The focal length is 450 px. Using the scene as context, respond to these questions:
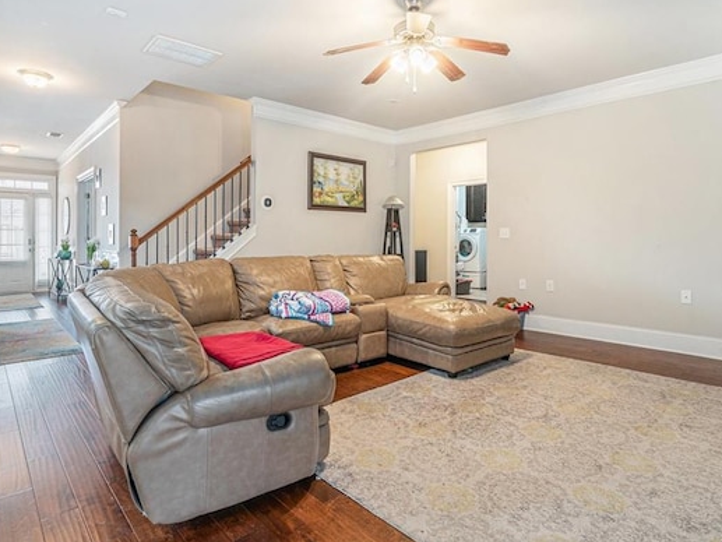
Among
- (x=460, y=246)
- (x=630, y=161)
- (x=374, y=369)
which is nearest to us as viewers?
(x=374, y=369)

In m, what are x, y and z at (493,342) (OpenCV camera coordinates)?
(1.14, 0.61, 3.83)

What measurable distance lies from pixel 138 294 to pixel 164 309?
347 millimetres

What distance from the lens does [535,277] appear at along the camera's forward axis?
5344mm

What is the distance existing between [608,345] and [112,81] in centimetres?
575

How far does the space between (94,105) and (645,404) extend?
250 inches

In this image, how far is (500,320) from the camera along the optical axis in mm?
3818

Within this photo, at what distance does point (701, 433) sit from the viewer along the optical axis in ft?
8.35

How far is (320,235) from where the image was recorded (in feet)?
20.0

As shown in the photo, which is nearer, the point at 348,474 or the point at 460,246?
the point at 348,474

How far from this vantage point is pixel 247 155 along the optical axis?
20.6ft

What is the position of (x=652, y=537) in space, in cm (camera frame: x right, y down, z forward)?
(109, 100, 169)

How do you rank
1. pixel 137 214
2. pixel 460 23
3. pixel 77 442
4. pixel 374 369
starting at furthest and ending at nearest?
1. pixel 137 214
2. pixel 374 369
3. pixel 460 23
4. pixel 77 442

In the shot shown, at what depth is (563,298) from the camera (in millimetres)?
5115

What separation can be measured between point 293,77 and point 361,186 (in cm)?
229

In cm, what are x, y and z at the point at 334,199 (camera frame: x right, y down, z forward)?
(-37, -101, 618)

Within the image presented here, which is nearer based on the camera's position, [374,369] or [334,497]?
[334,497]

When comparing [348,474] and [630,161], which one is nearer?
[348,474]

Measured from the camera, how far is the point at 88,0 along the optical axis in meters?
2.94

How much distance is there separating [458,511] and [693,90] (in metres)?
4.44

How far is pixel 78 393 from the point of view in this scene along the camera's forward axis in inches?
126

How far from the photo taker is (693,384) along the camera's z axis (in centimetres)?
338

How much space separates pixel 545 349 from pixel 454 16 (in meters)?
3.14
